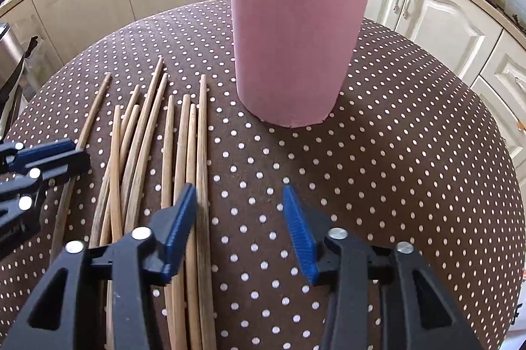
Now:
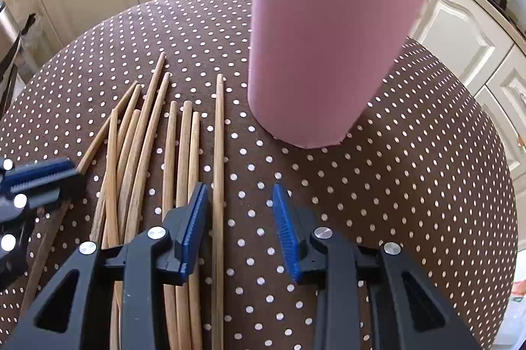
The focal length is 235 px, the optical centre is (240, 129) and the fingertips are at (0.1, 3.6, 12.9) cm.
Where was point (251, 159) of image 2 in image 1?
[241, 138]
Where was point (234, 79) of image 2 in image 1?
[225, 75]
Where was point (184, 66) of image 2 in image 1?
[180, 68]
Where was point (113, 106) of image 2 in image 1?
[117, 104]
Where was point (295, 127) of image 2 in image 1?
[279, 109]
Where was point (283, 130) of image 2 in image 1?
[268, 113]
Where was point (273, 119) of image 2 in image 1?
[259, 104]
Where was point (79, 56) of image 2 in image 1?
[85, 66]
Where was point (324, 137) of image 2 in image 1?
[307, 116]
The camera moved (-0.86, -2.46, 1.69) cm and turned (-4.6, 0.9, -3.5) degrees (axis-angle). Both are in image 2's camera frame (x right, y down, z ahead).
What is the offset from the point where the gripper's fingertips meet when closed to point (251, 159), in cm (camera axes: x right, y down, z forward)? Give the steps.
In image 1: (241, 138)
Lens distortion: small
Corrected for the turn = (241, 138) rotated by (4.6, -0.9, 3.5) degrees = (237, 119)
Parallax in y = 119 - 159 = -40 px
Pixels from centre = 119 - 129 = -10 px
Depth = (focal length · move down - pixels from centre · move ahead) / parallax = (235 · (-2.46) - (-10) · 1.69) / (-40) = (-578.1 - (-16.9)) / (-40) = -561.2 / (-40) = 14.0 cm
Right of the camera = (x - centre x) · depth / focal length = (251 - 240) · 14.0 / 235 = 0.7 cm
Down from the camera = (y - centre y) · depth / focal length = (159 - 129) · 14.0 / 235 = 1.8 cm
Offset = (right, down, depth) - fingertips = (0.7, 1.8, 14.0) - (0.1, 3.6, 12.9) = (0.6, -1.8, 1.1) cm
Between the fingers? no
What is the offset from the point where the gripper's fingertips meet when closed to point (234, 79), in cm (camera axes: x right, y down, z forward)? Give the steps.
In image 1: (225, 75)
Lens distortion: small
Corrected for the turn = (225, 75) rotated by (4.6, -0.9, 3.5) degrees = (225, 54)
Parallax in y = 54 - 79 = -25 px
Pixels from centre = 54 - 129 = -75 px
Depth = (focal length · move down - pixels from centre · move ahead) / parallax = (235 · (-2.46) - (-75) · 1.69) / (-25) = (-578.1 - (-126.75)) / (-25) = -451.35 / (-25) = 18.1 cm
Right of the camera ≈ -0.4 cm
Down from the camera ≈ -4.0 cm
Offset = (right, down, depth) - fingertips = (-0.4, -4.0, 18.1) - (0.1, 3.6, 12.9) = (-0.5, -7.6, 5.2) cm
Between the fingers? no
